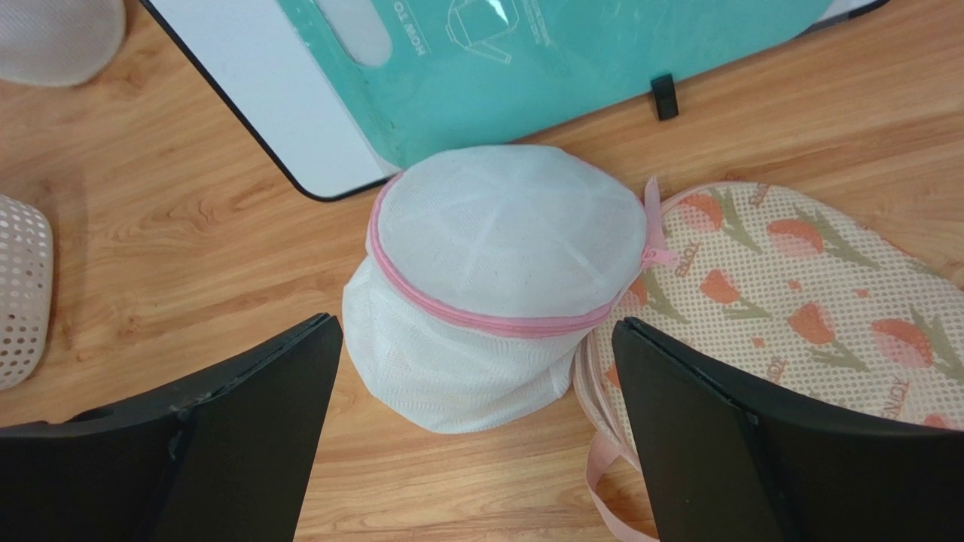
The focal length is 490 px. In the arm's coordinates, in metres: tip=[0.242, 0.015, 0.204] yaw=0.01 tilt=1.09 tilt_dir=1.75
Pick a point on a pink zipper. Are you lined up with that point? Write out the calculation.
Pink zipper: pixel (498, 321)
Spot straight below the gripper: (533, 337)
Offset right in the picture ~ -0.015 m
Offset up in the picture ~ 0.007 m
Picture right, in the arm's axes = (cos(yaw), sin(yaw)) = (cos(0.01), sin(0.01)) = (1.000, 0.010)
Picture up, in the arm's axes = (-sin(yaw), cos(yaw)) = (-0.010, 1.000)
Move = offset right * picture right + offset up * picture up = -0.015 * (1.000, 0.010) + 0.007 * (-0.010, 1.000) = (-0.015, 0.007) m
New position = tip + move = (0.242, 0.015) + (-0.015, 0.007) = (0.227, 0.022) m
Length of the move = sqrt((-0.015)**2 + 0.007**2) = 0.017 m
Lined up (within 0.02 m)? 0.017 < 0.02, so yes
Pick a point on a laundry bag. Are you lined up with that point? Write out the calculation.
Laundry bag: pixel (498, 248)
Spot straight below the gripper: (533, 337)
Offset right in the picture ~ -0.018 m
Offset up in the picture ~ 0.045 m
Picture right, in the arm's axes = (cos(yaw), sin(yaw)) = (cos(0.01), sin(0.01)) = (1.000, 0.010)
Picture up, in the arm's axes = (-sin(yaw), cos(yaw)) = (-0.010, 1.000)
Move = offset right * picture right + offset up * picture up = -0.018 * (1.000, 0.010) + 0.045 * (-0.010, 1.000) = (-0.018, 0.045) m
New position = tip + move = (0.242, 0.015) + (-0.018, 0.045) = (0.224, 0.060) m
Length of the move = sqrt((-0.018)**2 + 0.045**2) = 0.048 m
Lined up (within 0.02 m)? 0.048 >= 0.02, so no
